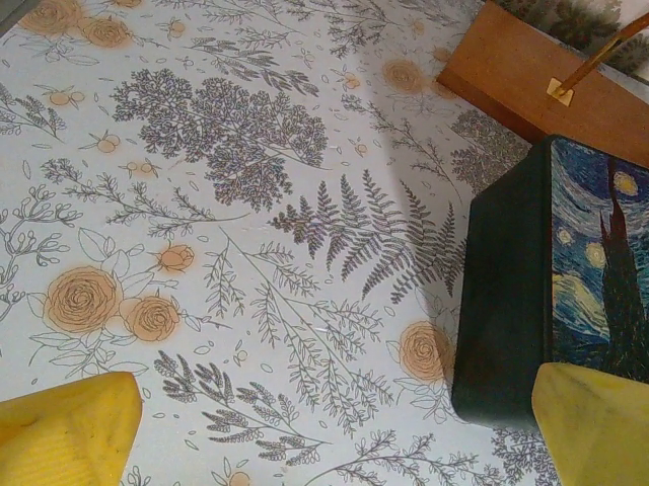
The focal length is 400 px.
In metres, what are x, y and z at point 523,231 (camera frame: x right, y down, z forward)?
(0.118, -0.007, 0.237)

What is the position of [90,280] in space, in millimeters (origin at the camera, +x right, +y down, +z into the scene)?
(-141, 22, 233)

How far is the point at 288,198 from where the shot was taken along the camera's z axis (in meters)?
0.28

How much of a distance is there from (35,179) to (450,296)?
0.941 ft

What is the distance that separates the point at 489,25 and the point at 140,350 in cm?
41.3

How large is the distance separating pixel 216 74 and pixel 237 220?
4.93 inches

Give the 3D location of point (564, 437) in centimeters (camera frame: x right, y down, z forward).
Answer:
(5.0, 4.1, 8.3)

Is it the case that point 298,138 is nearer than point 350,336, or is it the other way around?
point 350,336

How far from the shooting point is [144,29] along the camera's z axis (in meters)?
0.30

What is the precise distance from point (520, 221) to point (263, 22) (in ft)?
0.87

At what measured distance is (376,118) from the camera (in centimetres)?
32.9

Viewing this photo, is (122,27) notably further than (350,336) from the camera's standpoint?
Yes

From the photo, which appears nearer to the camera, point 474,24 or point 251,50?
point 251,50

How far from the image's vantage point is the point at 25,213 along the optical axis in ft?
0.78

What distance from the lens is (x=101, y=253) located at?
24.0 centimetres

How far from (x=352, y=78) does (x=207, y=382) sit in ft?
0.87

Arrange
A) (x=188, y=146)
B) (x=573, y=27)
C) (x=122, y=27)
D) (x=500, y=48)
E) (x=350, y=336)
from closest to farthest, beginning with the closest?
1. (x=350, y=336)
2. (x=188, y=146)
3. (x=122, y=27)
4. (x=500, y=48)
5. (x=573, y=27)

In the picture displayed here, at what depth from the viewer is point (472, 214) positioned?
0.31 m

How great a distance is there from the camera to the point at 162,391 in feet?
0.73

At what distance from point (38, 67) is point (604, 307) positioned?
39.0 centimetres

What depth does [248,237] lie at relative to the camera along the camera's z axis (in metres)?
0.27

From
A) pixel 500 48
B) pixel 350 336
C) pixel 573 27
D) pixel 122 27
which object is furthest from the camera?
pixel 573 27

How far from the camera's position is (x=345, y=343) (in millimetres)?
256
